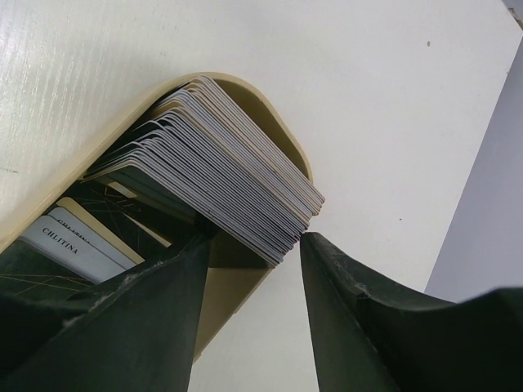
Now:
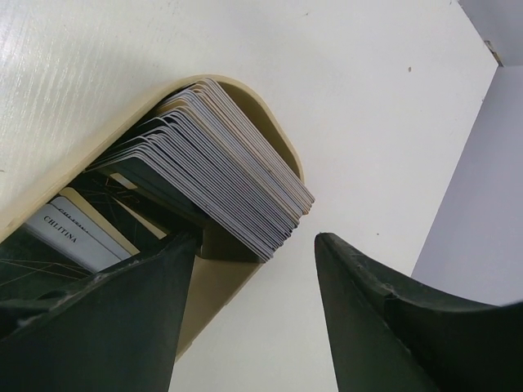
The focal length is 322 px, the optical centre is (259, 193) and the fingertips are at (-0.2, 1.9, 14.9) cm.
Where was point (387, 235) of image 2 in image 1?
[406, 228]
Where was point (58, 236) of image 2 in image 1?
[58, 248]
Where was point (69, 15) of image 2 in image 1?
[71, 6]
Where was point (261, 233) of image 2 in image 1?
[269, 237]
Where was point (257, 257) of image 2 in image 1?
[265, 262]
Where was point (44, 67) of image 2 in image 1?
[49, 62]
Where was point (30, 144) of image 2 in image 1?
[41, 143]
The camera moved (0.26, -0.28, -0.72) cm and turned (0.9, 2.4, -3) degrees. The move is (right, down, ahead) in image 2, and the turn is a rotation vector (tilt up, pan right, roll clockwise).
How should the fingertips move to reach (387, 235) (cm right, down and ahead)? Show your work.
Match in image 1: (406, 228)
Lens distortion: small
Without the rotation = (406, 228) rotated by (-0.9, -2.4, 3) degrees = (388, 240)
Disparity in y = 240 - 235 = 5 px, too small to triangulate
Depth by eye ~ 31.4 cm
Right of the camera = (x - centre x) * depth / focal length = (387 - 259) * 31.4 / 322 = 12.5 cm
Down from the camera = (y - centre y) * depth / focal length = (235 - 193) * 31.4 / 322 = 4.1 cm
From the fingertips = (right, down, depth) - fingertips = (12.5, 4.1, 31.4) - (-0.2, 1.9, 14.9) = (12.7, 2.2, 16.5) cm
Would closing now pinch that exact spot? no
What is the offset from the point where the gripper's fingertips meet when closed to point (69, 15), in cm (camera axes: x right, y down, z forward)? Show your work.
Match in image 1: (71, 6)
Lens distortion: small
Without the rotation = (71, 6) rotated by (-0.9, -2.4, 3) degrees = (65, -2)
Disparity in y = -2 - 15 = -17 px
Pixels from centre = -2 - 193 = -195 px
Depth = (focal length * move down - pixels from centre * move ahead) / disparity = (322 * (-0.28) - (-195) * (-0.72)) / (-17) = (-90.16 - 140.4) / (-17) = -230.56 / (-17) = 13.6 cm
Right of the camera ~ -8.2 cm
Down from the camera ~ -7.7 cm
From the fingertips = (right, down, depth) - fingertips = (-8.2, -7.7, 13.6) - (-0.2, 1.9, 14.9) = (-8.0, -9.6, -1.3) cm
Would closing now pinch that exact spot? no
